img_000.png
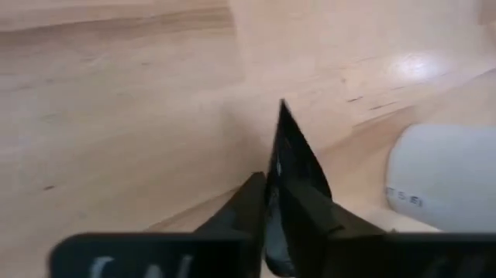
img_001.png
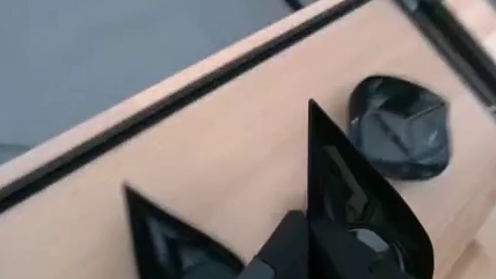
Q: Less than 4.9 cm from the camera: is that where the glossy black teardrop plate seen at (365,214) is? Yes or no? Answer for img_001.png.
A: No
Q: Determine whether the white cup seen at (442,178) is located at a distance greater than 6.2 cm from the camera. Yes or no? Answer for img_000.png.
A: Yes
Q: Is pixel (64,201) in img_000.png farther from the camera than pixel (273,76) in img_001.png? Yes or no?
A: No
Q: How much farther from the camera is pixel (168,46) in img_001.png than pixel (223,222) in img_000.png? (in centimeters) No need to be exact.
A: 126 cm
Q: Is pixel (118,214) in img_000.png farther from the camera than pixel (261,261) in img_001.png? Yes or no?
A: Yes
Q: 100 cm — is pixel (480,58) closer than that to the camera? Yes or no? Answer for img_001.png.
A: Yes
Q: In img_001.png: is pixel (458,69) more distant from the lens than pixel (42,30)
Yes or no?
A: No
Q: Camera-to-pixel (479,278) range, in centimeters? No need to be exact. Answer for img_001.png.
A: Around 33 cm
